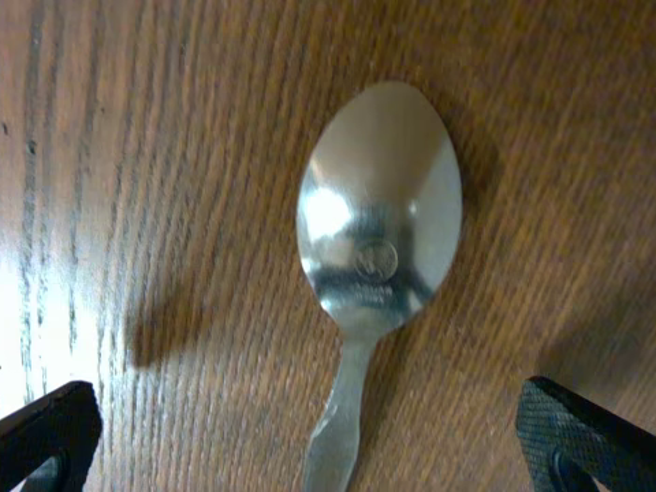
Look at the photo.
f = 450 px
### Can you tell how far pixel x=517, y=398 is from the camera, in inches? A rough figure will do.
4in.

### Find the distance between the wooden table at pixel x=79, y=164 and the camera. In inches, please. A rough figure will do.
3in.

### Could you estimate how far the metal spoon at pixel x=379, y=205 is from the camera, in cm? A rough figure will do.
8cm.

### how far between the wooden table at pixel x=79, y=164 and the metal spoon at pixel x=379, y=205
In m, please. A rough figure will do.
0.06m.

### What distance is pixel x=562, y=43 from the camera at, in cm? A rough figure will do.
7cm.

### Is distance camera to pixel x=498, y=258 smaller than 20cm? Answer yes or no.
Yes.

